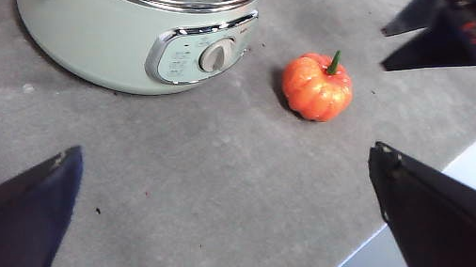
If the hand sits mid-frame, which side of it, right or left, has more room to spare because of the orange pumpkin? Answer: Left
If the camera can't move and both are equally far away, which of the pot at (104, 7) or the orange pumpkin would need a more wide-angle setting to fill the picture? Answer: The pot
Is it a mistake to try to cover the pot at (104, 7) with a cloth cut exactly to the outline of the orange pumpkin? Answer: Yes
